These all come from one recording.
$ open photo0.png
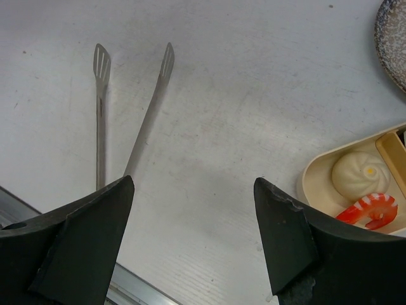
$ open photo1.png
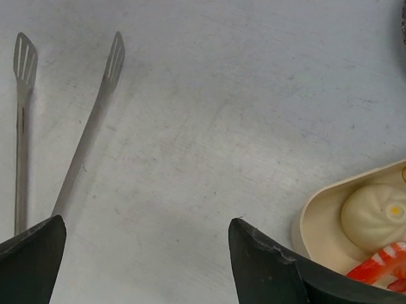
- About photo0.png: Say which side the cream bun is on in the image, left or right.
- Right.
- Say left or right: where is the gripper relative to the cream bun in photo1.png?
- Left.
